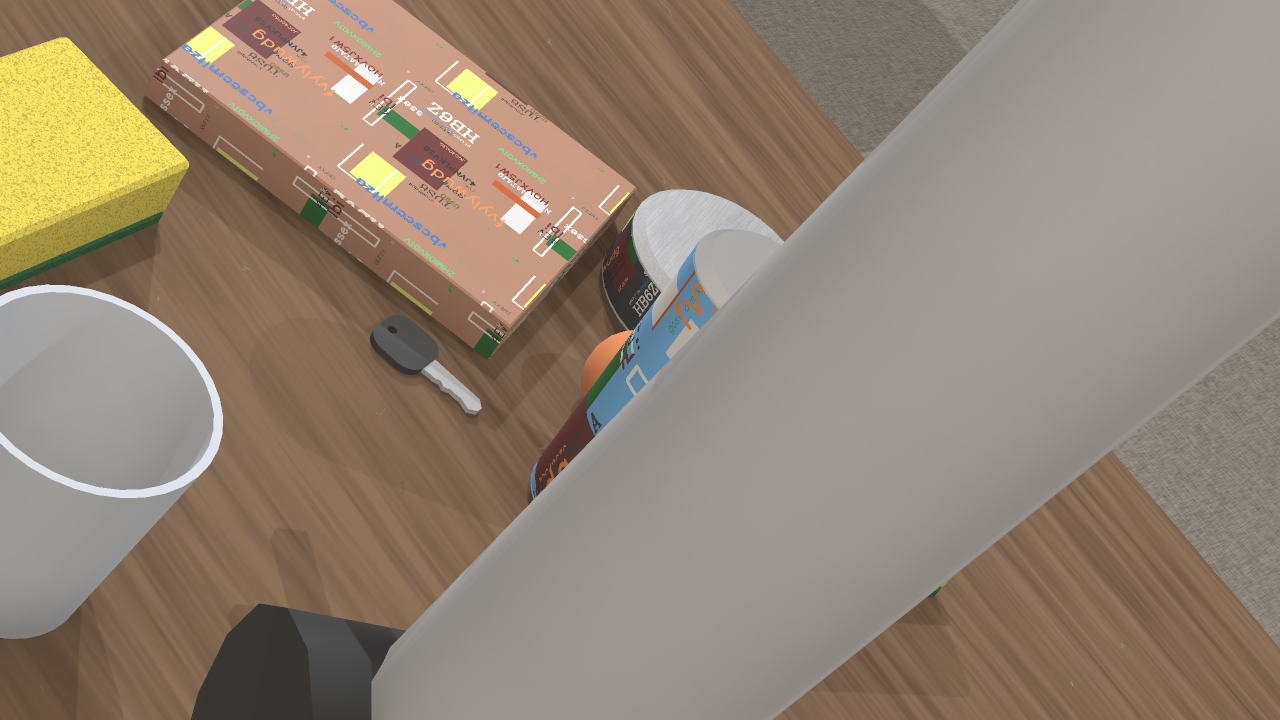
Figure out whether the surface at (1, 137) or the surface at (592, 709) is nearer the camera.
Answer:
The surface at (592, 709).
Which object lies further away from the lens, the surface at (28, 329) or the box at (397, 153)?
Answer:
The box at (397, 153).
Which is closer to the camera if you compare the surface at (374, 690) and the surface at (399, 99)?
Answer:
The surface at (374, 690).
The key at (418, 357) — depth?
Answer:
39.5 inches.
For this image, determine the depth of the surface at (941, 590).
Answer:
42.2 inches.
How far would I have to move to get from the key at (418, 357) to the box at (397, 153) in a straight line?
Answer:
3.7 inches.
